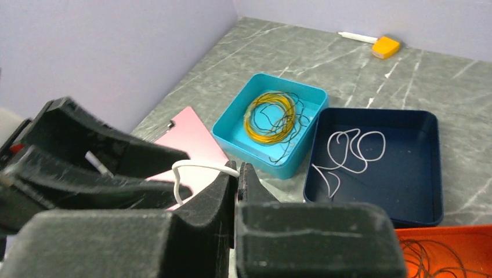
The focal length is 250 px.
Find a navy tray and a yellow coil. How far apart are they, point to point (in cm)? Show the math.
Navy tray: pixel (398, 185), depth ≈ 40.3 cm
Yellow coil: pixel (270, 136), depth ≈ 52.0 cm
Gap in the image plane ≈ 21.3 cm
Depth gap = 52.0 − 40.3 = 11.7 cm
Distance = √(gap in the image plane² + depth gap²) = √(21.3² + 11.7²) = 24.3 cm
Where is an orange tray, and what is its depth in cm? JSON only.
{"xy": [467, 238], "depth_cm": 33.8}
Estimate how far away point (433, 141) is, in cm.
39.6
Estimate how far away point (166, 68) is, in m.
0.726
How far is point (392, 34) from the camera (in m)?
0.551
